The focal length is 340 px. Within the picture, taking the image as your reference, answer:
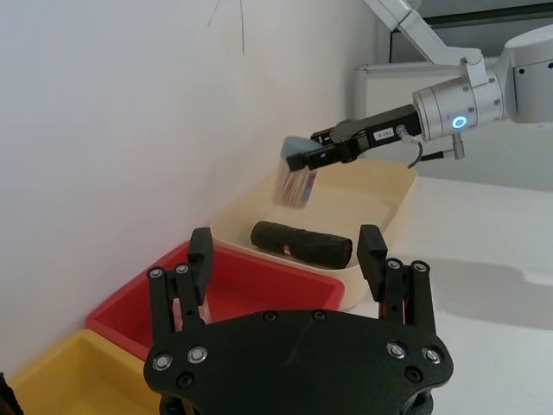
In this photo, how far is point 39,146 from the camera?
0.309 meters

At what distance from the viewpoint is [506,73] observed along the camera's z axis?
12.10 inches

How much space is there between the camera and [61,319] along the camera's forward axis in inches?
13.83

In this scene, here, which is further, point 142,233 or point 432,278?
point 432,278

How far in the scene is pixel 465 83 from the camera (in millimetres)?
323

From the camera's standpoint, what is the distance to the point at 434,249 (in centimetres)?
55.5

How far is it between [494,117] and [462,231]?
0.318 m

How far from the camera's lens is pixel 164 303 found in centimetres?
14.0

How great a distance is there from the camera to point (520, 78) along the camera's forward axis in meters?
0.303

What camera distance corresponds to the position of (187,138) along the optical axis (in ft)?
1.553

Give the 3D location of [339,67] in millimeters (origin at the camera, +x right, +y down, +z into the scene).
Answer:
(165, -367, 882)

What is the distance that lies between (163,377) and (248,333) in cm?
2.9

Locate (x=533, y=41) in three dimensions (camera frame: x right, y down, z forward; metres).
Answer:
(0.222, -0.143, 0.291)

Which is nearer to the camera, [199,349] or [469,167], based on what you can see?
[199,349]

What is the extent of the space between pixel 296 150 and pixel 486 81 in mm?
193

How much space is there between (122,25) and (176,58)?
3.19 inches

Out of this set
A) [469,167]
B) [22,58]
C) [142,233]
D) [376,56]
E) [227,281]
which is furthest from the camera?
[376,56]

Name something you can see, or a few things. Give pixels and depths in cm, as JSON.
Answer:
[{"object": "small white label", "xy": [384, 131], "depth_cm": 35.1}]
